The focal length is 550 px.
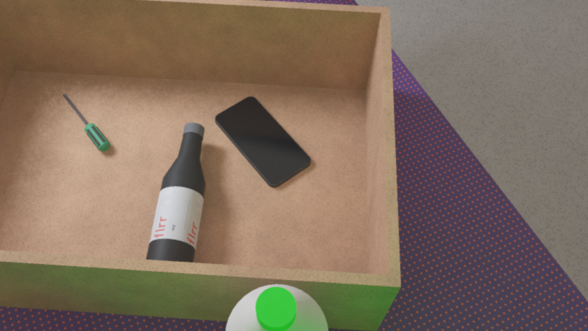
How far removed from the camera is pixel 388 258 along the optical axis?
0.57 metres

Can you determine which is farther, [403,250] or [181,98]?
[181,98]

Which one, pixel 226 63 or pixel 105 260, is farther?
pixel 226 63

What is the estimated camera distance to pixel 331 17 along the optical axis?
770mm

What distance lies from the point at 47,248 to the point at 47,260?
20.3cm

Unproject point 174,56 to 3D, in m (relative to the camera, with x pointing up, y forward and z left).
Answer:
(0.170, 0.859, 0.185)

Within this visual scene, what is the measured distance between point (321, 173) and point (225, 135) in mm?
159

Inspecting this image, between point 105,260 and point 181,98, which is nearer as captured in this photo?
point 105,260

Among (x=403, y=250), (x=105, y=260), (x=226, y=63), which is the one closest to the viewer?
(x=105, y=260)

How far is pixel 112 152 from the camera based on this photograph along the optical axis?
0.83 meters

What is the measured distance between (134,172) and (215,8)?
0.869 ft

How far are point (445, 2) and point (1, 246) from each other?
1.69 metres

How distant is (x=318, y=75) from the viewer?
2.879ft

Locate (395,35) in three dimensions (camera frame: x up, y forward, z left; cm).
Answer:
(44.1, 188.6, -34.6)

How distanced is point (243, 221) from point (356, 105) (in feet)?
0.88

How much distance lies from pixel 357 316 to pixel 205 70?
457 mm

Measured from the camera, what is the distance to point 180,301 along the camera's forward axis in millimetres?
644

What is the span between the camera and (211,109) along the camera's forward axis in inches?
34.48

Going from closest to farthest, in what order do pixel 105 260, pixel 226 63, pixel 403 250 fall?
pixel 105 260 → pixel 403 250 → pixel 226 63

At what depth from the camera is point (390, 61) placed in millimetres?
713

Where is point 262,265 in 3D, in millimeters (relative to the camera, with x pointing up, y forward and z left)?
(-134, 743, 42)

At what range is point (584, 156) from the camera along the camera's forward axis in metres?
1.64

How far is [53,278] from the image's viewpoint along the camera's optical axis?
0.60 m
